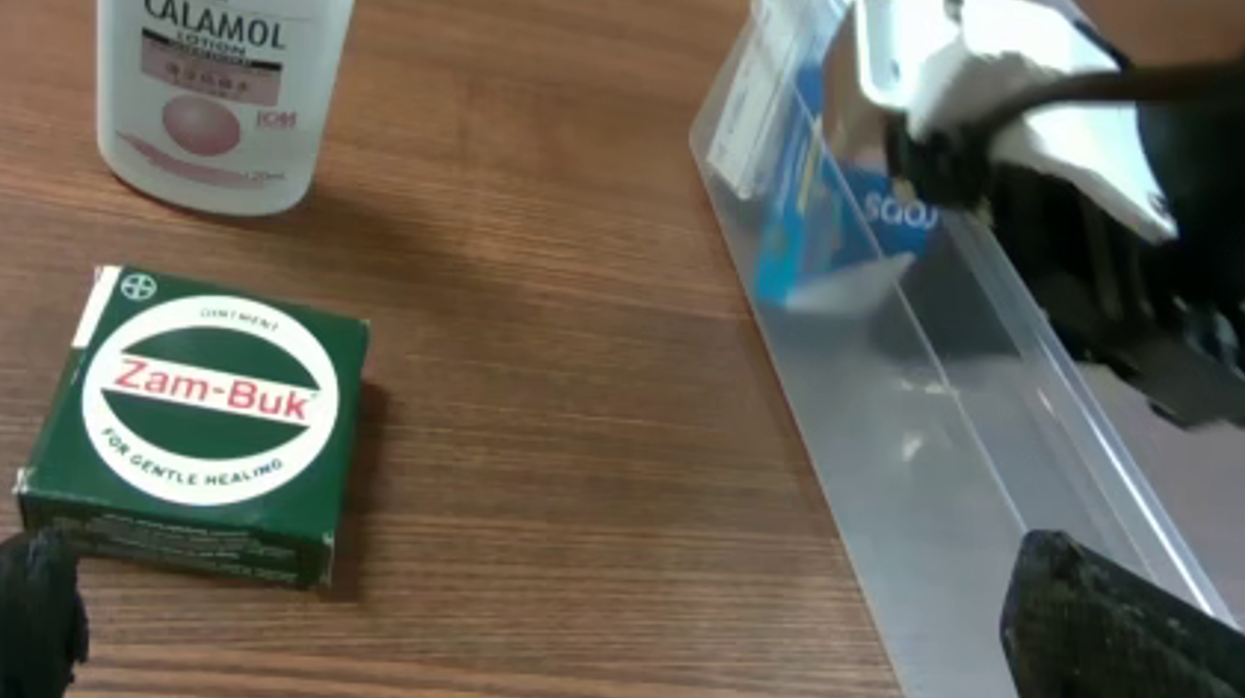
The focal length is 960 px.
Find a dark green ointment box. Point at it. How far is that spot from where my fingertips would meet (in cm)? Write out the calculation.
Where the fingertips would meet: pixel (540, 578), depth: about 9.5 cm
Dark green ointment box: pixel (181, 474), depth: about 20.4 cm
Ahead = object depth - fingertip depth = 20.4 - 9.5 = 10.9 cm
Right of the fingertips: about -7.7 cm
Down from the fingertips: about 1.7 cm
Straight-line distance = sqrt(ahead^2 + right^2 + down^2) = sqrt(10.9^2 + (-7.7)^2 + 1.7^2) = 13.5 cm
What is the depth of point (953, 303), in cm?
24.1
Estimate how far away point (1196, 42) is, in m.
0.685
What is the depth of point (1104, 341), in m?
0.236
